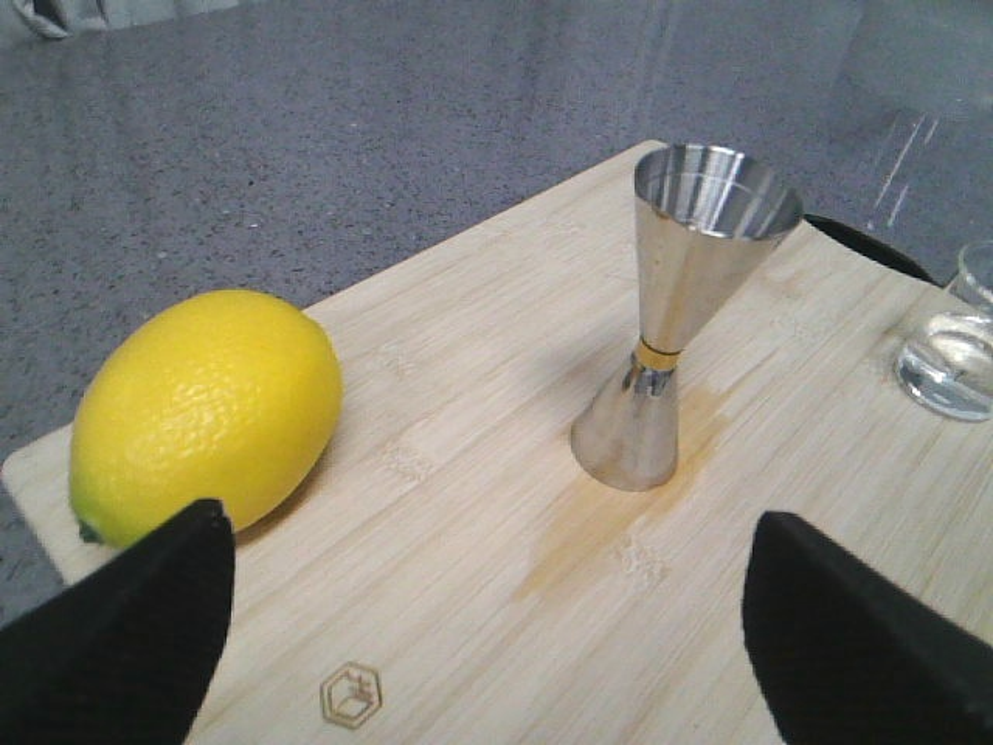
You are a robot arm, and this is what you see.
Question: If the wooden board at x=525, y=601 were picked up and set down at the lemon, which way would it have moved across the image: left or right? Answer in JSON.
Answer: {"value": "left"}

Question: Toward which side of the frame must the lemon be moved to get to the jigger? Say left or right. Answer in JSON.
Answer: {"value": "right"}

Question: Should the gripper translate right or left in the image frame to decrease separation from the small hexagon logo? Answer in JSON.
Answer: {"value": "left"}

Question: Which direction in the image, down or up, should the jigger be moved toward the lemon? Answer in JSON.
Answer: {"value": "down"}

Question: If the robot picked up the wooden board at x=525, y=601, which way would it have to carry it in the image to reach the jigger, down or up? Answer in JSON.
Answer: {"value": "up"}

Question: To reach the jigger in this image, which way should the small hexagon logo go vertically? Answer in JSON.
Answer: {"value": "up"}

